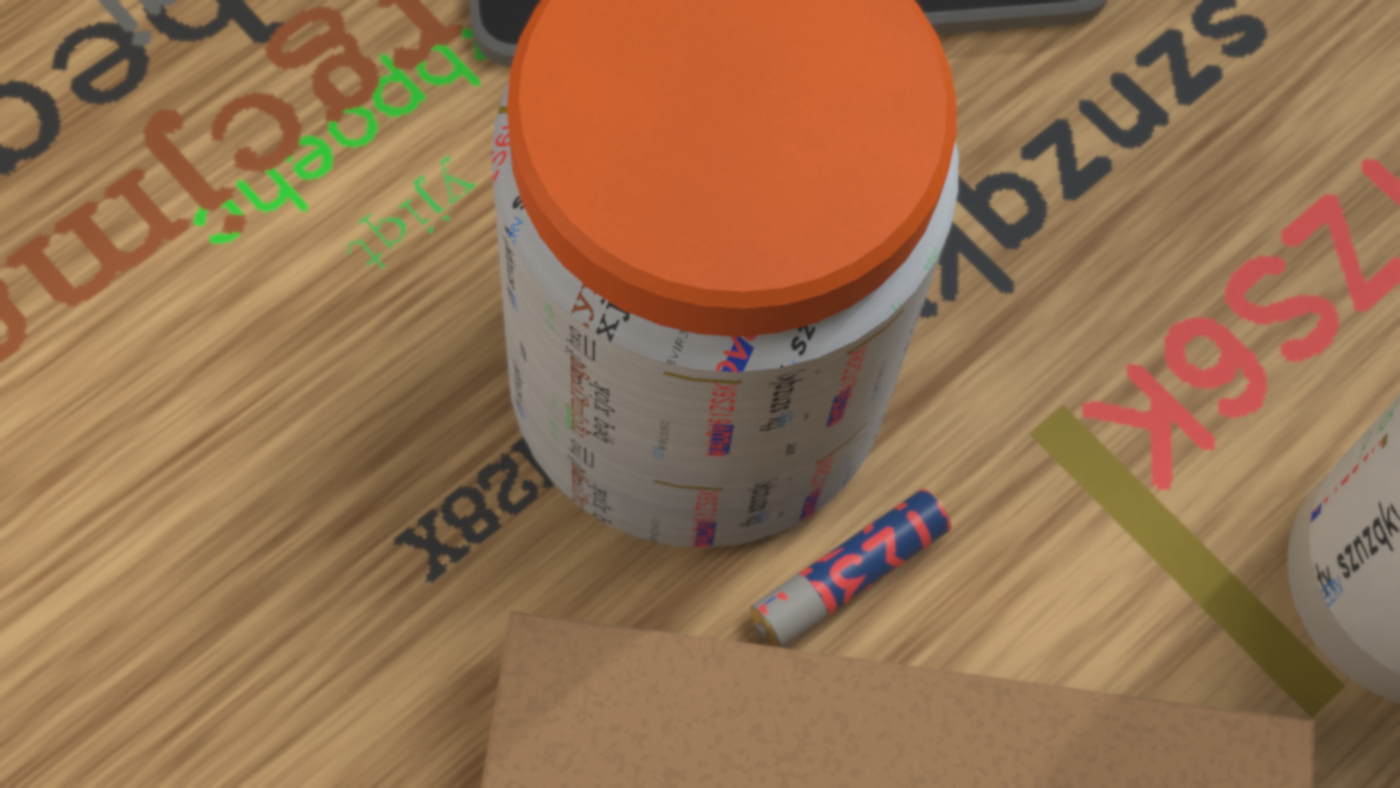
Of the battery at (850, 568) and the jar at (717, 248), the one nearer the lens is the jar.
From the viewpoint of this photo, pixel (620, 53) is 35 cm away.
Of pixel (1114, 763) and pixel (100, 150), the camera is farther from pixel (100, 150).
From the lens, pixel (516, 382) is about 42 cm away.
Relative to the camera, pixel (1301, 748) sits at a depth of 40 cm.
